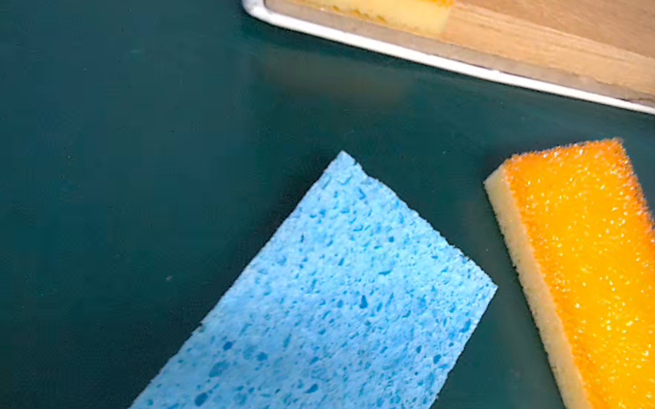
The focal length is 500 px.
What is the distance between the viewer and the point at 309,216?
0.176 metres

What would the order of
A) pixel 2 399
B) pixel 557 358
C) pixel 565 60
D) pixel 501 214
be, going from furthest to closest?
1. pixel 565 60
2. pixel 501 214
3. pixel 557 358
4. pixel 2 399

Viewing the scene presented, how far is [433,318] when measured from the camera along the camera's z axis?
171 mm

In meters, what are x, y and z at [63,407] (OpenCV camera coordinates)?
(-0.074, 0.055, 0.152)

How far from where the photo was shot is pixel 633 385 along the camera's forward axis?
0.173 metres

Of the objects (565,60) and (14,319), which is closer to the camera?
(14,319)

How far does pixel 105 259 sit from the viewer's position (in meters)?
0.171

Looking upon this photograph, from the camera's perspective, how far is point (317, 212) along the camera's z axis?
0.177 m

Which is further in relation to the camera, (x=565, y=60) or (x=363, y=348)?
(x=565, y=60)

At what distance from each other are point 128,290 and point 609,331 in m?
0.176

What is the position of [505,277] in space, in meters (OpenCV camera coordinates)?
(0.076, 0.029, 0.202)

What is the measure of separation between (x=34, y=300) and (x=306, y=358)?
79mm

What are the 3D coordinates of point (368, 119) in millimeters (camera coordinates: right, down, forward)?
(19, -31, 216)

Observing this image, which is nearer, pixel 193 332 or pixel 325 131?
pixel 193 332

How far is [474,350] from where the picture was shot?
7.32 inches

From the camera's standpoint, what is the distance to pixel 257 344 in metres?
0.155

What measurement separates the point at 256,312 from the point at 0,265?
72 mm

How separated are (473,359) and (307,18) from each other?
0.458ft

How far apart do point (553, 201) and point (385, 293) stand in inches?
3.32

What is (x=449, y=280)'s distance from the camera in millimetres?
179

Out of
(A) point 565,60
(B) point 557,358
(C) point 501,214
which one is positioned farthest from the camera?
(A) point 565,60

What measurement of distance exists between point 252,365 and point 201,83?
0.331 ft

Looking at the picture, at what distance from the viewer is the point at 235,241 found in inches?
7.20
